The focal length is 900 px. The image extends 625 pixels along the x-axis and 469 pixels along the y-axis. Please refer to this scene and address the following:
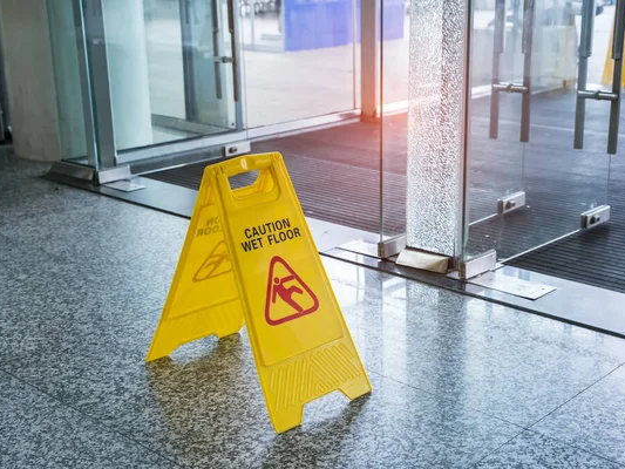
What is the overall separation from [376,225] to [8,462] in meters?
2.68

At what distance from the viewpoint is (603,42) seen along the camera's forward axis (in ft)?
14.7

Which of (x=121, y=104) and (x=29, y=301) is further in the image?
(x=121, y=104)

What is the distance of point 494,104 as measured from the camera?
412 centimetres

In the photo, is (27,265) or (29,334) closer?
(29,334)

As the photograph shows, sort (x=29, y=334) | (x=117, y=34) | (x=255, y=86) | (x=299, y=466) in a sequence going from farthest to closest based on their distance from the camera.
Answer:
(x=255, y=86) > (x=117, y=34) > (x=29, y=334) > (x=299, y=466)

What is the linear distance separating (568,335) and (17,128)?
464 cm

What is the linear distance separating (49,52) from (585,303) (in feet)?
13.4

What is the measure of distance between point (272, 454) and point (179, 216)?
8.75 feet

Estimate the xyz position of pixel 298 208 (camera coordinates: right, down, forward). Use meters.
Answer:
(-0.05, -0.09, 2.98)

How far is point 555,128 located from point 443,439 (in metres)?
2.31

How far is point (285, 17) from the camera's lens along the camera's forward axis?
747 cm

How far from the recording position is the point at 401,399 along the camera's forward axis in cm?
295

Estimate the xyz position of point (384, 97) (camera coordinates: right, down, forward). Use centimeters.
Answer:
(33, -63, 416)

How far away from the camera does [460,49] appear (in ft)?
12.5

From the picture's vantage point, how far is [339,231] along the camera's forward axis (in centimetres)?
478

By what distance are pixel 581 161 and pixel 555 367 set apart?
1.84 metres

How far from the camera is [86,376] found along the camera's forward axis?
10.4 feet

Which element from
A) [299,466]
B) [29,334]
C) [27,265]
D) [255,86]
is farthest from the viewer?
[255,86]

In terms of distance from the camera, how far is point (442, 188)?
4.04 metres

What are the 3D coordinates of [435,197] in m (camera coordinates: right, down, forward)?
(0.56, -0.17, 4.08)

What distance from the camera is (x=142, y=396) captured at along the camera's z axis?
302 cm

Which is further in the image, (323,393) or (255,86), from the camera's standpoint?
(255,86)
